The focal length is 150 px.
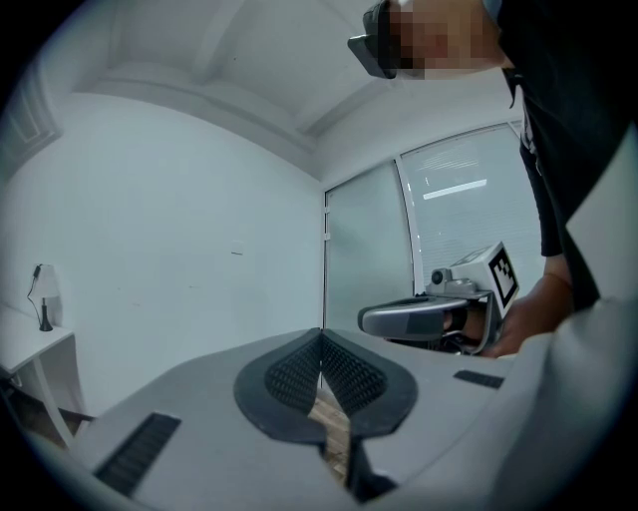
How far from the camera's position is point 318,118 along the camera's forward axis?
1845 mm

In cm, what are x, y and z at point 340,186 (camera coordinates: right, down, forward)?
(27.7, -88.4, 182.1)

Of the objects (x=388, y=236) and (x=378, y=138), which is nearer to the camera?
(x=388, y=236)

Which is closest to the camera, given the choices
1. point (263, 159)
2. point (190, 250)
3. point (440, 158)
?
point (190, 250)

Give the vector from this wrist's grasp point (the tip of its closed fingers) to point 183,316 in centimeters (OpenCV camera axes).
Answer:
(-91.8, 36.5, 66.2)

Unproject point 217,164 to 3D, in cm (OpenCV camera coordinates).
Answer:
(-88.0, -79.3, 105.0)

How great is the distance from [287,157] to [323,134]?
1024mm

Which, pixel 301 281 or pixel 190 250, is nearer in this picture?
pixel 190 250

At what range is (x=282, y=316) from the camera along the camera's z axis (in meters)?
1.320

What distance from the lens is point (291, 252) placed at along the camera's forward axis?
4.912 ft

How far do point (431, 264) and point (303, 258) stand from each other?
1189 mm

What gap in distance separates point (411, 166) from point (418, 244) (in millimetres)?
784

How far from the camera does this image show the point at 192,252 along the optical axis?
88.4cm

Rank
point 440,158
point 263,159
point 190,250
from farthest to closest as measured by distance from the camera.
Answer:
point 263,159, point 440,158, point 190,250

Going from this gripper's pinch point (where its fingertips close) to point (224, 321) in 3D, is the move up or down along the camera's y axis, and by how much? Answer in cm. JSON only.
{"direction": "down", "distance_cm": 44.8}

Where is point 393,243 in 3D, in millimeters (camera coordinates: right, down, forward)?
(664, -107, 1260)

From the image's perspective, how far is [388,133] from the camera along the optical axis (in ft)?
4.647

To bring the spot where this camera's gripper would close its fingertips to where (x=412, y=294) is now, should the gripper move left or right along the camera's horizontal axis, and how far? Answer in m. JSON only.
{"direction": "right", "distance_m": 0.739}

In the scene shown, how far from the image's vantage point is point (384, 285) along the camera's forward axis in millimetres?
1251

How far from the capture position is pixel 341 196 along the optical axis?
178.7 centimetres

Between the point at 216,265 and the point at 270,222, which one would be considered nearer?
the point at 216,265

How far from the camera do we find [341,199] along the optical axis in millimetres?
1779

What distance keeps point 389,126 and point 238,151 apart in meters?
1.756

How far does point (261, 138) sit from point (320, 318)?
2.376 meters

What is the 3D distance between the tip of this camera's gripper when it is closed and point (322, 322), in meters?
1.707

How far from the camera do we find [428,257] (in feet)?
3.400

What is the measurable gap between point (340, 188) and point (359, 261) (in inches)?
39.15
